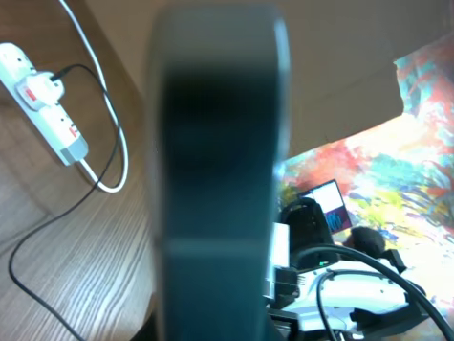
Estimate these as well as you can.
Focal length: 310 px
| the plug seen at (39, 91) range from camera | 17.8 inches |
| the plug seen at (39, 91) width, estimated | 2.0 inches |
